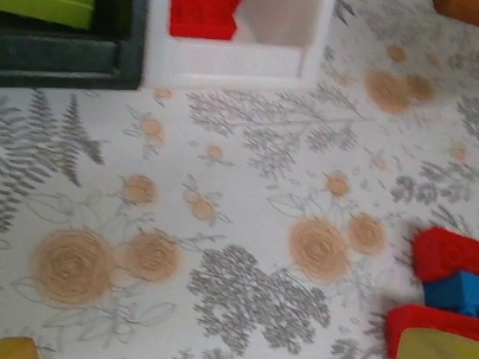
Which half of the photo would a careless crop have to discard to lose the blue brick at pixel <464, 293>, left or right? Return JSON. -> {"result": "right"}
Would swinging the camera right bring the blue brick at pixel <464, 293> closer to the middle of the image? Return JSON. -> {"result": "yes"}
